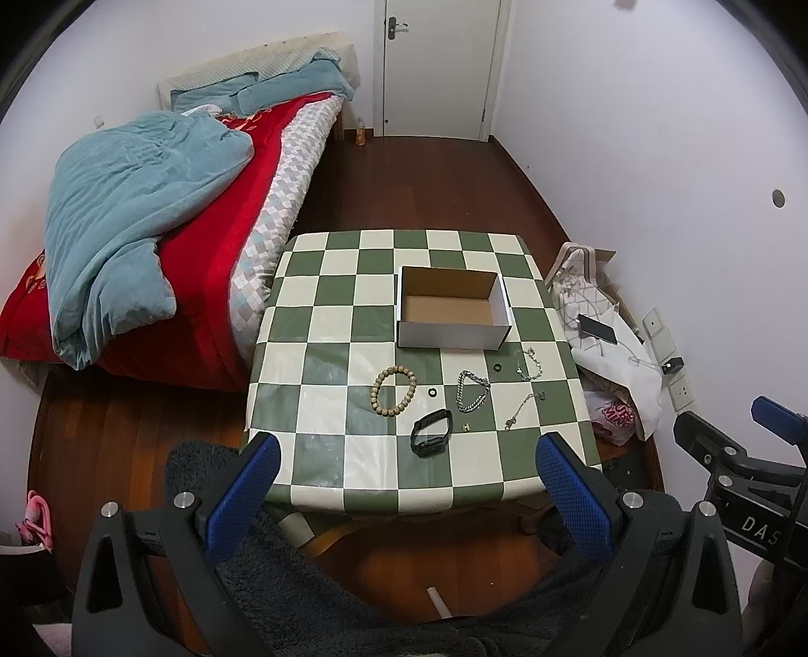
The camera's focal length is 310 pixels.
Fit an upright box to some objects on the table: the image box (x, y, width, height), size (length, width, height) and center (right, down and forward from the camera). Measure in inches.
white cardboard box: [395, 266, 119, 84]; [7.6, 5.5, 2.7]; [3.3, -1.3, 20.9] in

